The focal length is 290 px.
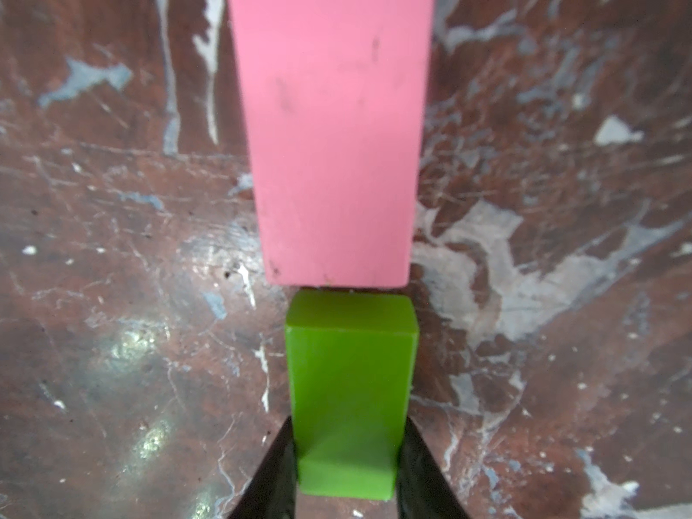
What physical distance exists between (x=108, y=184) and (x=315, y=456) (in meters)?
0.084

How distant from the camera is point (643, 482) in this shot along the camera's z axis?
0.101 metres

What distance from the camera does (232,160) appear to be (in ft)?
0.211

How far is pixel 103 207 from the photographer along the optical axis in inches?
2.78

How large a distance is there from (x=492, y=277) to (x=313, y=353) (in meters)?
0.047

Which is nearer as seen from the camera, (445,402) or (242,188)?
(242,188)

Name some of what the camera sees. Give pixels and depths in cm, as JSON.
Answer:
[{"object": "pink block", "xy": [331, 134], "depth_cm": 4.7}, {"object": "green block", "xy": [351, 381], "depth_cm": 7.1}]

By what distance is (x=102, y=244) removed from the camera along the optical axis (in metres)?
0.075

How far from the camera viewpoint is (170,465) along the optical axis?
0.114 meters

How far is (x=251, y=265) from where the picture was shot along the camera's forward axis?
0.246ft

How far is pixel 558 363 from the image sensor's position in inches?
3.23

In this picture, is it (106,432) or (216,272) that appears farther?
(106,432)

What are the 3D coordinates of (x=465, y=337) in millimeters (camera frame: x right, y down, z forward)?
(33, 20, 80)

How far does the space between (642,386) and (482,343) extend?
4.9 cm

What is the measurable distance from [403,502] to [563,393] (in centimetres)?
5.6

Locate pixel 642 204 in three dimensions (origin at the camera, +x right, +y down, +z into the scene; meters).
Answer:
(0.064, -0.011, 0.063)

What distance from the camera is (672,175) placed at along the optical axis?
2.37 inches
